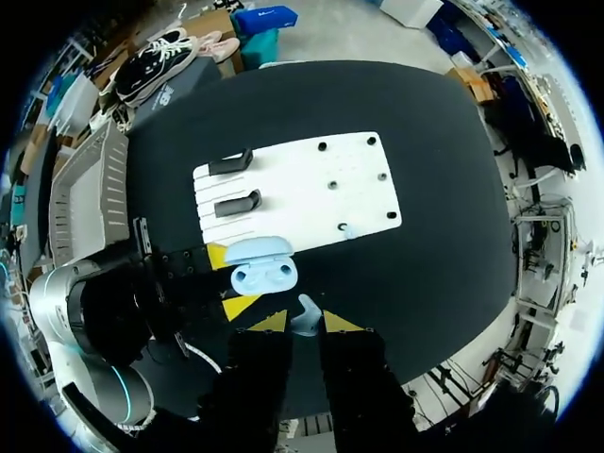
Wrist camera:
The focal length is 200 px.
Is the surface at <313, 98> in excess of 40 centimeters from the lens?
nope
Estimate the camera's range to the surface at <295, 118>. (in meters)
0.276 meters
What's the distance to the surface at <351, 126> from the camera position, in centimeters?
28.2 centimeters
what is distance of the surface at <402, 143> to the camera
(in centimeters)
28.9 centimeters
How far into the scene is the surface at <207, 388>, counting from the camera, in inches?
11.2 inches
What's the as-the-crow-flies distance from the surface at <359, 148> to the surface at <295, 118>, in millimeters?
111 millimeters
